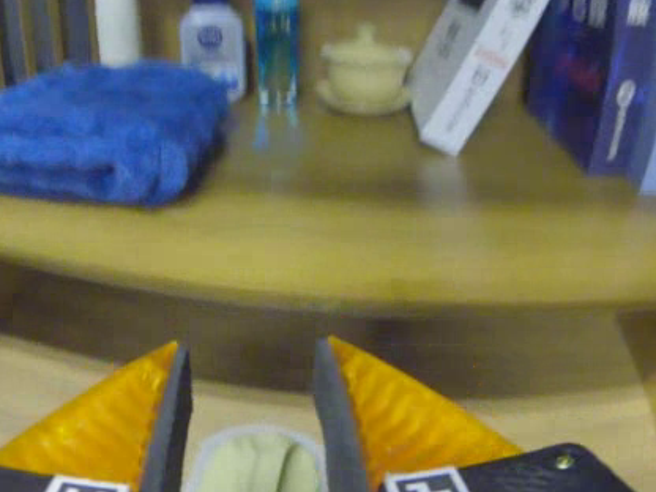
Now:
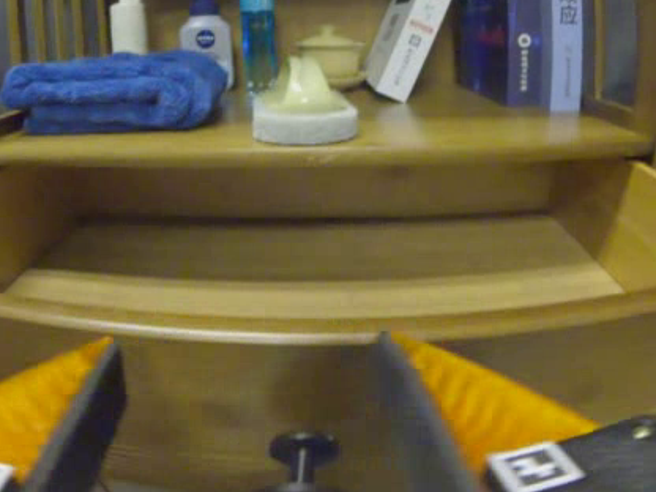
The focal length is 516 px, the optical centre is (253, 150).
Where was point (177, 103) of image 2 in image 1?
[138, 178]
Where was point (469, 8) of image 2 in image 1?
[555, 27]
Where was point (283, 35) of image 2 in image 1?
[309, 34]
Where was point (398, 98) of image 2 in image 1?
[447, 151]
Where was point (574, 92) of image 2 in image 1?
out of view
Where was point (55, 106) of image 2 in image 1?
out of view
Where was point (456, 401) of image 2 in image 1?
on the gripper
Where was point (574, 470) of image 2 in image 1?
on the gripper
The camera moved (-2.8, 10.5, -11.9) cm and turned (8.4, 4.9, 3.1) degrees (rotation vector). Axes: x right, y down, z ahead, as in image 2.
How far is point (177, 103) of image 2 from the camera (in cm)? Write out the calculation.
Match in image 1: (138, 178)
Lens distortion: too large to triangulate
Depth ~ 38.5 cm
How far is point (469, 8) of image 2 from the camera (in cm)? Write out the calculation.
Match in image 1: (555, 27)
Lens distortion: too large to triangulate
Depth ~ 53.2 cm
